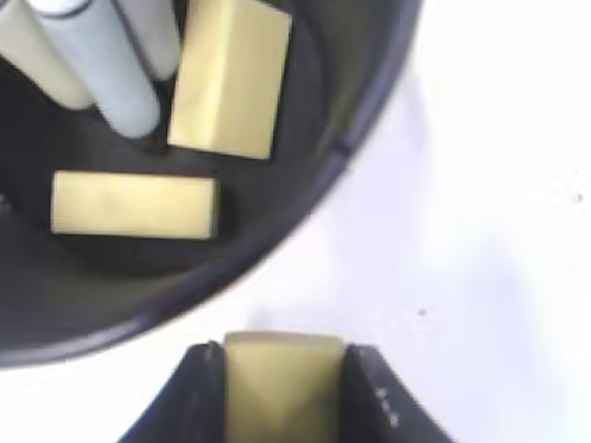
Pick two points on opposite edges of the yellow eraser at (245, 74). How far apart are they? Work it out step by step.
Real size ≈ 2.2 cm
Opposite edges: (180, 65), (281, 80)
Size in the image = √((281 - 180)² + (80 - 65)²) = 102 px
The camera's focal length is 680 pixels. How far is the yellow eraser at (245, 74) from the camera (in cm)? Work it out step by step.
Distance from the camera = focal length · real size / size in the image = 680 · 2.2 / 102 = 14.7 cm
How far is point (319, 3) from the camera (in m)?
0.142
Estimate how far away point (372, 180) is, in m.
0.156
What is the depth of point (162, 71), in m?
0.140
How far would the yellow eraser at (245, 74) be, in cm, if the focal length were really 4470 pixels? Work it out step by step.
Distance from the camera = focal length · real size / size in the image = 4470 · 2.2 / 102 = 96.4 cm
